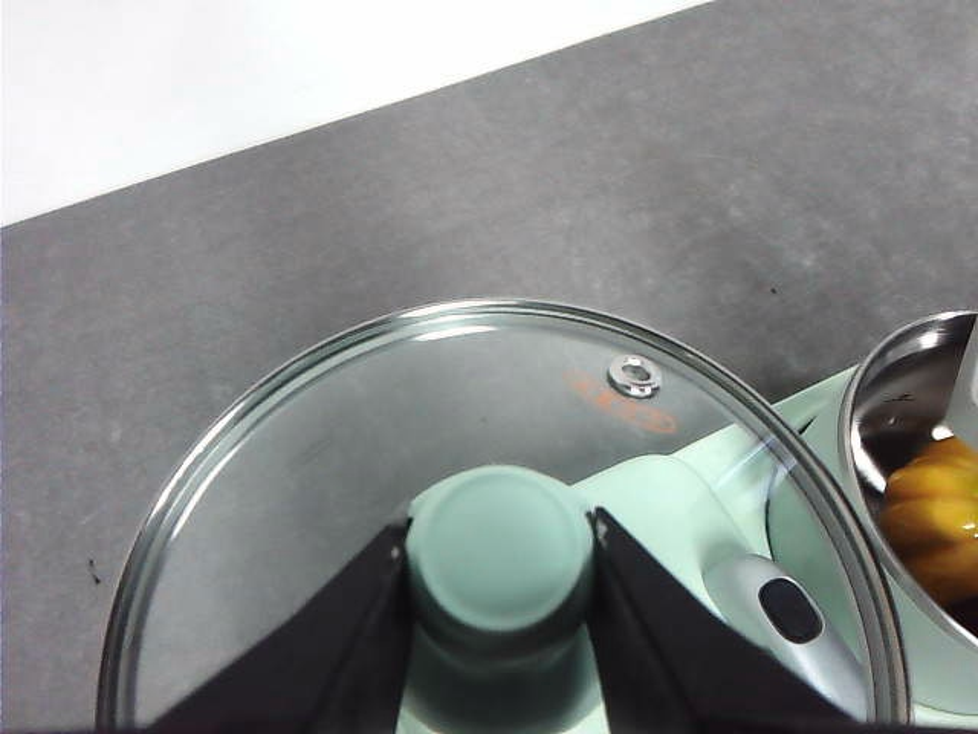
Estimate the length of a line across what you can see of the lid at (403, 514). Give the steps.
Real size: about 15.5 cm
Edge pixels: (152, 512), (852, 518)
Apparent size = sqrt((852 - 152)^2 + (518 - 512)^2) = 700 px
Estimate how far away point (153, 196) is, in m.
0.52
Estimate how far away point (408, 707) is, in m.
0.11
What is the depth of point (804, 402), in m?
0.37
